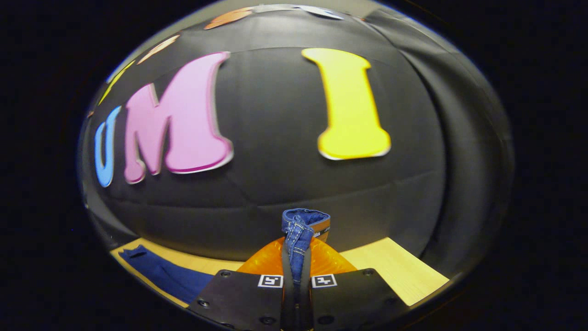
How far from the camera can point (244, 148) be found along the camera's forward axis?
264 mm

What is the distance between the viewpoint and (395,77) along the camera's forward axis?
257mm

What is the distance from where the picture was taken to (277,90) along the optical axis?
243 millimetres

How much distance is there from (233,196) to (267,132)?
165 millimetres

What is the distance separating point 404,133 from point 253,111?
0.370 metres

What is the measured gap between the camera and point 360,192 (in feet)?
1.051

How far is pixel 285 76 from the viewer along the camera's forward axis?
0.778ft

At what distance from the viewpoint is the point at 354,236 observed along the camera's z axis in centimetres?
36.4

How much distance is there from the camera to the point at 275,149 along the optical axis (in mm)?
272

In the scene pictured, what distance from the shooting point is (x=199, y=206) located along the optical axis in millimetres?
281

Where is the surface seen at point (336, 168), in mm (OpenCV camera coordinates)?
(85, 0, 296)

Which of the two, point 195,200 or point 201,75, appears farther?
point 195,200

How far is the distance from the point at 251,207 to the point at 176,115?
28.6cm

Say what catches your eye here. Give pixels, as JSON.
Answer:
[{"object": "stitched waistband", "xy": [303, 220]}, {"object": "jeans", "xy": [165, 273]}]

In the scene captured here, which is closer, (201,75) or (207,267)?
(201,75)

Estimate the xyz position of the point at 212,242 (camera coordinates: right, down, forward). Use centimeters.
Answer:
(-23.8, 24.1, 32.2)

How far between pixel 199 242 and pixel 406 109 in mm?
738
